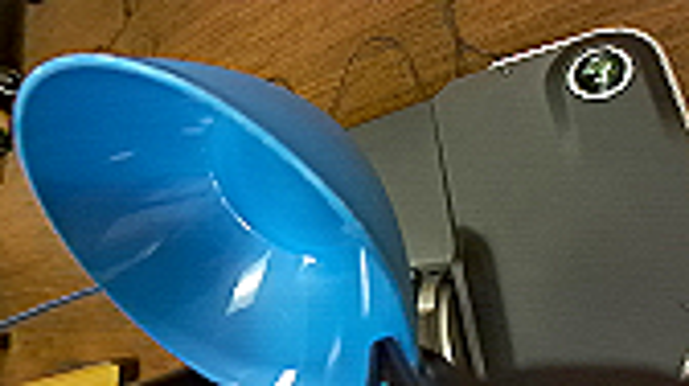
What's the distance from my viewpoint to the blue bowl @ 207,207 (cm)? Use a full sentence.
The depth of the blue bowl @ 207,207 is 19.0 centimetres.
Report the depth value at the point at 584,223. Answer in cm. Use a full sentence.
The range from the camera to the point at 584,223 is 37.2 centimetres.
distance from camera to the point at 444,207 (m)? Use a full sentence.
The point at 444,207 sits 0.463 metres from the camera.
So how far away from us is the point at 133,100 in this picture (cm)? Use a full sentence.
The point at 133,100 appears at a camera distance of 12.9 centimetres.
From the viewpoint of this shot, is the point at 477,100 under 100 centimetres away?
Yes
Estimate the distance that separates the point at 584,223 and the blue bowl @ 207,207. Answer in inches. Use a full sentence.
A string stretched from the point at 584,223 to the blue bowl @ 207,207 would measure 14.2 inches.
